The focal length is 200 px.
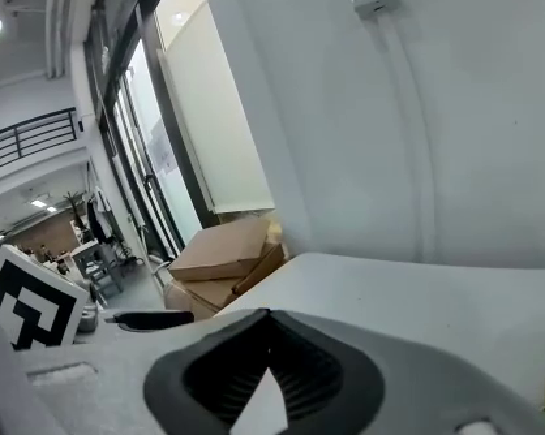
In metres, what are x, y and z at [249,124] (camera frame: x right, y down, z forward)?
(-0.058, -0.239, 0.474)

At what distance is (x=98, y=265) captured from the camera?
236.8 cm

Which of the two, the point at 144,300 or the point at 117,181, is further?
the point at 117,181

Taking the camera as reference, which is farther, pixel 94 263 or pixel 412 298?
pixel 94 263

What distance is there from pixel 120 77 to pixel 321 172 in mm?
2403

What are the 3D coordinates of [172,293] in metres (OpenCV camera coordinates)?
(-0.331, 0.257, 0.591)

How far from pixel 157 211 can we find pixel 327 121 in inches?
83.56

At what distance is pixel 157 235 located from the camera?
8.078 ft

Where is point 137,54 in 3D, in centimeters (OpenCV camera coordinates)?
(-117.0, -143.3, 119.6)

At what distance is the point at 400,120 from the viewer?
0.302 metres

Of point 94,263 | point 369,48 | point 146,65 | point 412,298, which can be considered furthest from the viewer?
point 94,263

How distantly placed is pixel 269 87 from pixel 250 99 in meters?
0.057

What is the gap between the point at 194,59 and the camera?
903mm

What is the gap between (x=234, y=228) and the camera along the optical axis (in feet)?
1.891

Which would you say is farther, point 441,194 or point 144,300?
point 144,300

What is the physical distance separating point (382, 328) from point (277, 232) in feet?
1.276

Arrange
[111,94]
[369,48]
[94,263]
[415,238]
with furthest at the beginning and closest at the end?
[94,263], [111,94], [415,238], [369,48]

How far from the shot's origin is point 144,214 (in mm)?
2389

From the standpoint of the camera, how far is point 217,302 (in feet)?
1.374

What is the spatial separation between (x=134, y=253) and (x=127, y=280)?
1.687 feet

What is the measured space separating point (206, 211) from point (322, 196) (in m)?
1.103

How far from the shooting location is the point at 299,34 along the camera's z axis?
1.063ft

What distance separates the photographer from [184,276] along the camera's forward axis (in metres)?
0.516
